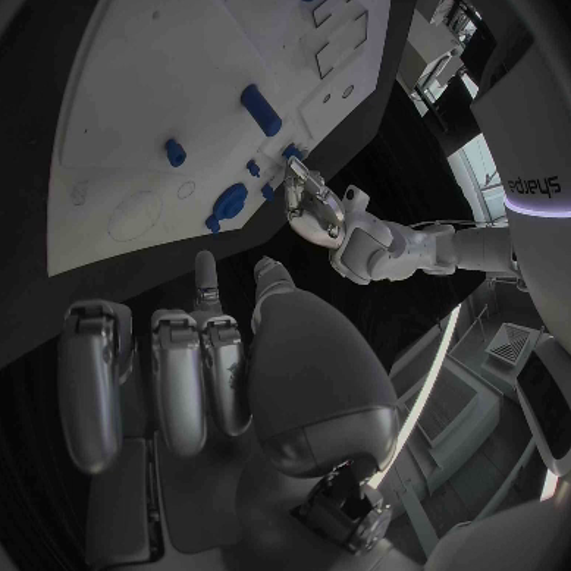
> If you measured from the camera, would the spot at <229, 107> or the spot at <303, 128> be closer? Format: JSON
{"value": "spot at <229, 107>"}
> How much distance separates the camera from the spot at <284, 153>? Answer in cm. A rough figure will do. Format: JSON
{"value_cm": 28}
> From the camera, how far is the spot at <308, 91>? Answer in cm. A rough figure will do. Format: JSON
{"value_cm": 20}
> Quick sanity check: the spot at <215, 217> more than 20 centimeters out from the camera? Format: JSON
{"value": true}
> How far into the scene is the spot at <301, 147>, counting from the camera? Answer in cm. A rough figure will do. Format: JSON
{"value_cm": 31}
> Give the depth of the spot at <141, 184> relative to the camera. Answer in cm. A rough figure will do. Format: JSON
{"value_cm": 13}
